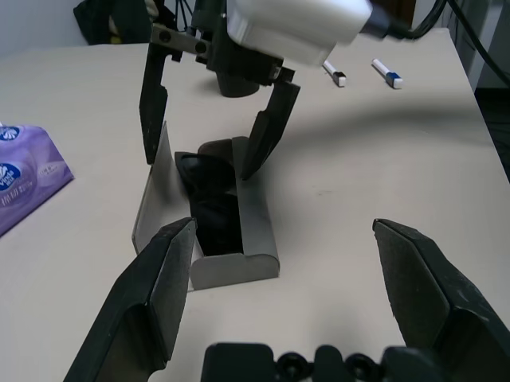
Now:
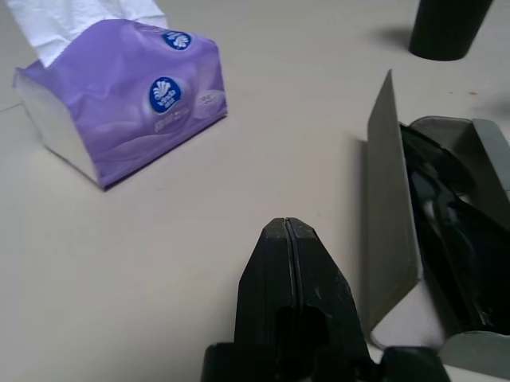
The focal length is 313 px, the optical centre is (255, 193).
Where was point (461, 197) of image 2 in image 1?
[227, 191]
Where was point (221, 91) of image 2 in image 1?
[61, 161]
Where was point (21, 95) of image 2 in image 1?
out of view
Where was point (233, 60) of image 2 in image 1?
[82, 132]
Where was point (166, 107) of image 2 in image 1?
[7, 185]
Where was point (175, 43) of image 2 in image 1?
[5, 136]
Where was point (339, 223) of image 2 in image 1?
hidden
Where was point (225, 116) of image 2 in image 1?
[72, 179]
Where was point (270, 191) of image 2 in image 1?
[105, 223]
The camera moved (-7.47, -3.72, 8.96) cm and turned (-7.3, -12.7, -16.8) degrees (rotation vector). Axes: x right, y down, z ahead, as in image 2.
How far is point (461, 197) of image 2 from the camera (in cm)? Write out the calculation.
In image 1: (227, 191)
Lens distortion: small
Without the rotation = (227, 191) rotated by (7.3, 12.7, 16.8) degrees = (304, 153)
Shift in x = 304 - 461 = -157 px
Pixels from centre = 304 - 255 = 49 px
Depth = (focal length × move right - pixels from centre × move ahead) / shift = (313 × (-7.47) - 49 × 8.96) / (-157) = (-2338.11 - 439.04) / (-157) = -2777.15 / (-157) = 17.7 cm
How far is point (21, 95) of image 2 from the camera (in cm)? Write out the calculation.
In image 1: out of view, so can't triangulate
Estimated depth ≈ 22.0 cm
